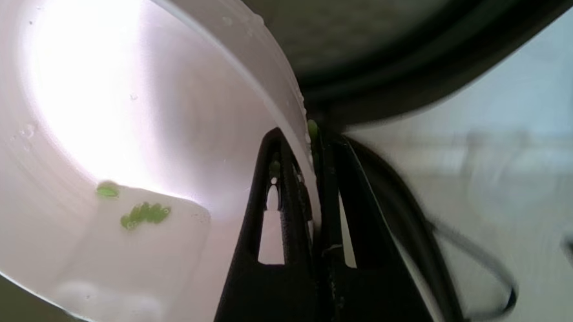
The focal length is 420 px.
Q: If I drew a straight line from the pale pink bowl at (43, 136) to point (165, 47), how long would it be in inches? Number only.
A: 2.3
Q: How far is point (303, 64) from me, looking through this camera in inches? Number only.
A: 7.8
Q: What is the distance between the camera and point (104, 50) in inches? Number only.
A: 5.3
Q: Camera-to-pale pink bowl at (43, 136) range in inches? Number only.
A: 5.7
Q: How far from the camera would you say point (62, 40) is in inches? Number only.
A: 5.1
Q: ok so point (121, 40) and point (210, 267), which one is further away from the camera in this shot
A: point (210, 267)
